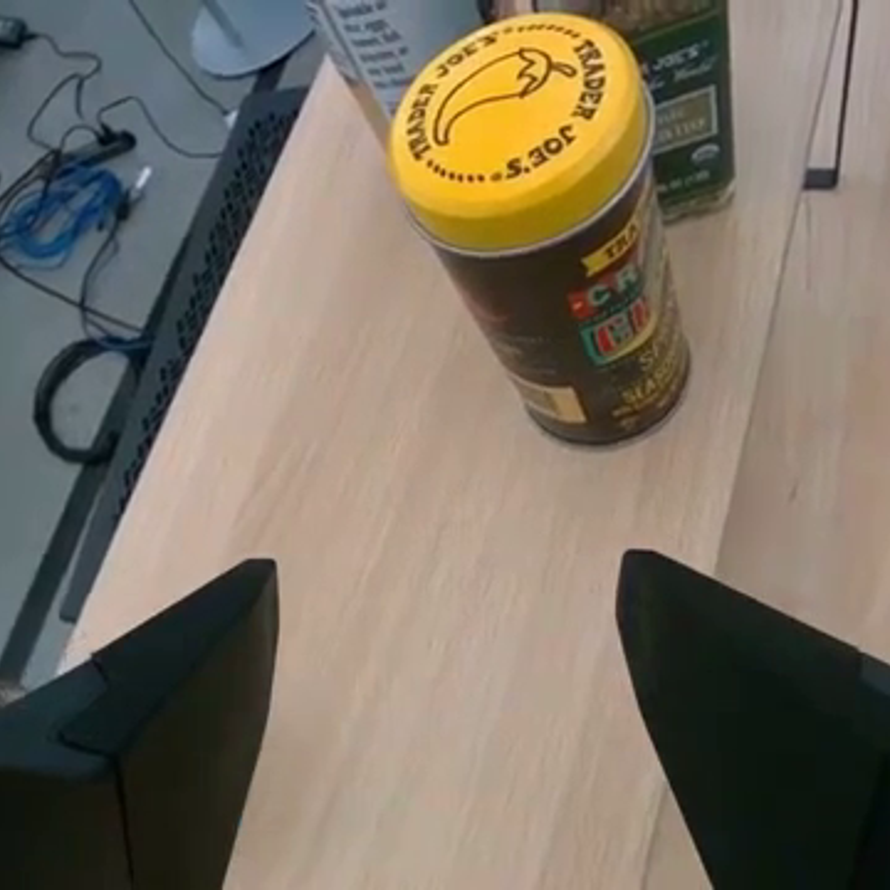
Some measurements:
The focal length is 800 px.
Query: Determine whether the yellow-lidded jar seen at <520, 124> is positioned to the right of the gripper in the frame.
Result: Yes.
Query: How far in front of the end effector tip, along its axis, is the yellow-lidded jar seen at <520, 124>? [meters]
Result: 0.056 meters.
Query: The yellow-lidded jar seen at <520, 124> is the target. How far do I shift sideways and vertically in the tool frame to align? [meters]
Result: Right 0.013 meters, then up 0.062 meters.
